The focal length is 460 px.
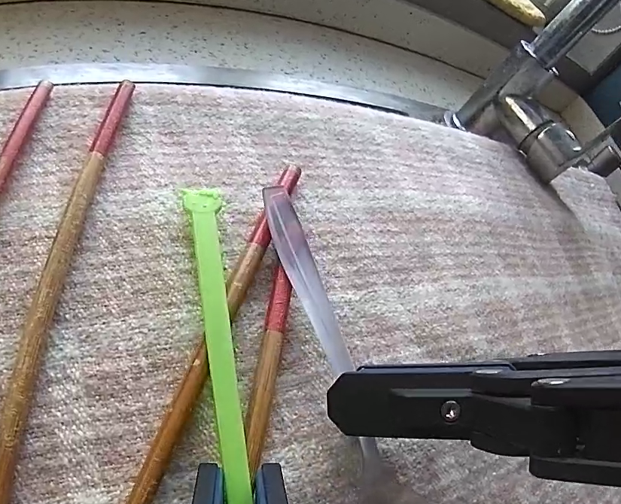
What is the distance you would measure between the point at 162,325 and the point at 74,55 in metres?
0.20

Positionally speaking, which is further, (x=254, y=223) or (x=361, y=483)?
(x=254, y=223)

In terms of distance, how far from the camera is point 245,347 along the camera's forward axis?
0.14 metres

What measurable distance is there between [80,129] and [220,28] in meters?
0.19

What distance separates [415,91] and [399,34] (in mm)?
79

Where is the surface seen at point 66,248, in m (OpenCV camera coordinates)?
(-0.072, -0.004, 0.124)

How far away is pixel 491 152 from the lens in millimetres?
294

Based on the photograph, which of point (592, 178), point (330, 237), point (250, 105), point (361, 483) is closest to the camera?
point (361, 483)

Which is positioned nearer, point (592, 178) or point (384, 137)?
point (384, 137)

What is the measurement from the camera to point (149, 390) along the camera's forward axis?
12.0 centimetres

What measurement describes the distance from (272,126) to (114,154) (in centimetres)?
7.3

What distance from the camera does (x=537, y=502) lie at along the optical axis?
0.16m

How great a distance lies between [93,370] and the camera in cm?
11.6

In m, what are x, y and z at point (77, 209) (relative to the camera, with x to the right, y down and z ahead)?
(-0.072, -0.016, 0.133)

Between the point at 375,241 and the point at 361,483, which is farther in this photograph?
the point at 375,241

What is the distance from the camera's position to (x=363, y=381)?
4.91 inches

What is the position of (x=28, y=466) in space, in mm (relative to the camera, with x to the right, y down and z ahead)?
(-72, 52, 92)

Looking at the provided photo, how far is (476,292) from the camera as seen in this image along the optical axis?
0.675 ft

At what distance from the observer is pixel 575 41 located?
267mm

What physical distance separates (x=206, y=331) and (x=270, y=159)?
0.09 m

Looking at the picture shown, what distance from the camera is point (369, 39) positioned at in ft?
1.34

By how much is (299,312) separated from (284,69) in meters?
0.21

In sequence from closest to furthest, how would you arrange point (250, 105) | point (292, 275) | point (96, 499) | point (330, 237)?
1. point (96, 499)
2. point (292, 275)
3. point (330, 237)
4. point (250, 105)
